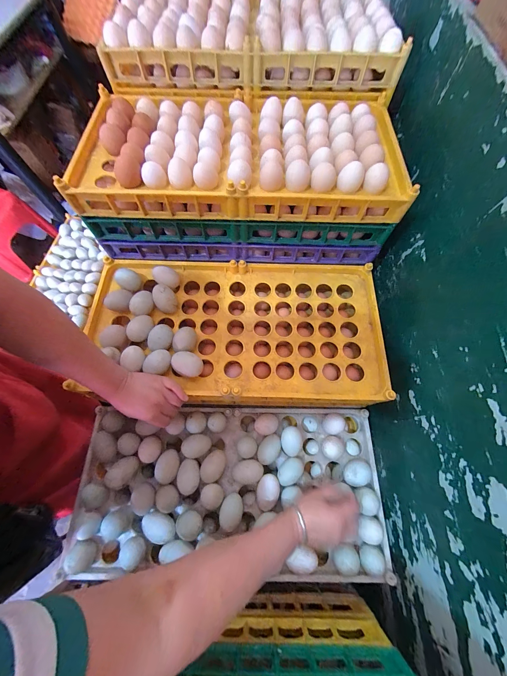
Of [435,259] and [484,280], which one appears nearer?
[484,280]

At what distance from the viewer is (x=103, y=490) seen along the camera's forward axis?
460 mm

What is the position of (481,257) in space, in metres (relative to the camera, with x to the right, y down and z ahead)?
(0.304, -0.107, 0.318)

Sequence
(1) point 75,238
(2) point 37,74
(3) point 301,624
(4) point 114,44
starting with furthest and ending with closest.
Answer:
(2) point 37,74 → (1) point 75,238 → (4) point 114,44 → (3) point 301,624

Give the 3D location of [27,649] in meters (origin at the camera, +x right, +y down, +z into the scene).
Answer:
(-0.142, 0.195, 0.150)

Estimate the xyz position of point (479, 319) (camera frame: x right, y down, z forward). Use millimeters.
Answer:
(305, -25, 322)

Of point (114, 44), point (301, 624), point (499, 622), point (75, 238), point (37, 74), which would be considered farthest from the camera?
point (37, 74)

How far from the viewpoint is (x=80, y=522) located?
42.9 cm

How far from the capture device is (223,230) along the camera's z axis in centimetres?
47.1

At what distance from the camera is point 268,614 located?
39.6cm

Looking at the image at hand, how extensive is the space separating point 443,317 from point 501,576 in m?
0.33

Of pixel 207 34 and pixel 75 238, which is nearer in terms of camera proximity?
pixel 207 34

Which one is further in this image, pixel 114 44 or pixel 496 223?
pixel 114 44

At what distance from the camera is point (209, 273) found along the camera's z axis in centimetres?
54.8

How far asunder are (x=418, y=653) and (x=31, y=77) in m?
2.32

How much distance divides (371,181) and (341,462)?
0.55 metres

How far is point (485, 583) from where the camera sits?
0.28 metres

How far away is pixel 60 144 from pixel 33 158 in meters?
0.32

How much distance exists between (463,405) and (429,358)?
0.09 metres

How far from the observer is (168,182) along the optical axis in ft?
1.38

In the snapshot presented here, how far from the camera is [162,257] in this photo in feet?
1.74

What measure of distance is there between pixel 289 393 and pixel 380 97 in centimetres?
62.3

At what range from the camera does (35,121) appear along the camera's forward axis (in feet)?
4.71
